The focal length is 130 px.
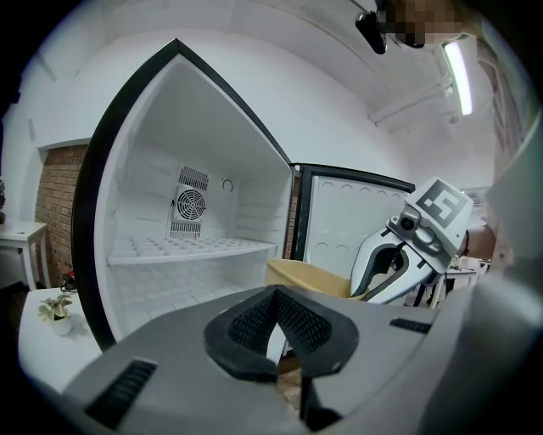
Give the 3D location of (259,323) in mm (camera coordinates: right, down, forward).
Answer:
(-9, 74, 75)

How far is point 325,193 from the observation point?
1.169ft

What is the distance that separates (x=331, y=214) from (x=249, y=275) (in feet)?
1.065

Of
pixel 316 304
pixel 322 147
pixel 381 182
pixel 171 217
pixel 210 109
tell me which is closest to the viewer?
pixel 316 304

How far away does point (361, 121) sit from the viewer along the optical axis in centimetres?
123.2

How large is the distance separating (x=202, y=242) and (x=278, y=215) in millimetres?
224

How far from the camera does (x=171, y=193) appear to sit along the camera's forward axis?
0.267 m

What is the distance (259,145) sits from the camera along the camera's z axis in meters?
0.264

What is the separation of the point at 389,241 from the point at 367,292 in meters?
0.073

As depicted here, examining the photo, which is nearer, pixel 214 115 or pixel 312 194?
pixel 214 115

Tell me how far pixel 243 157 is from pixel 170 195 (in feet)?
0.702

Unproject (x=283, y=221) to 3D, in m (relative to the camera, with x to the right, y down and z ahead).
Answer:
(0.033, 0.009, 0.378)

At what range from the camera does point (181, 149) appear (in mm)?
264

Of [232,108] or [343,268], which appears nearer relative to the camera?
[232,108]

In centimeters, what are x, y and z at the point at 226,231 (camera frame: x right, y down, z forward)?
(-16.5, 4.7, 43.7)

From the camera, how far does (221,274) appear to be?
403 millimetres

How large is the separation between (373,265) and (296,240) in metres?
0.225

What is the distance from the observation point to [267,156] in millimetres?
309

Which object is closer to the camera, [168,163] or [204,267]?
[168,163]

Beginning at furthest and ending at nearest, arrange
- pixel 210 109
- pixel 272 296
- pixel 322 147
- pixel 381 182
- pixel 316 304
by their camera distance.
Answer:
pixel 322 147, pixel 381 182, pixel 210 109, pixel 272 296, pixel 316 304

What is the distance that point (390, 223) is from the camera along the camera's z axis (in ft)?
0.469

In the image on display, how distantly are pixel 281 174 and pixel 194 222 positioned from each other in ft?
0.966

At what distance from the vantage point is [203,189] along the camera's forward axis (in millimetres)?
345
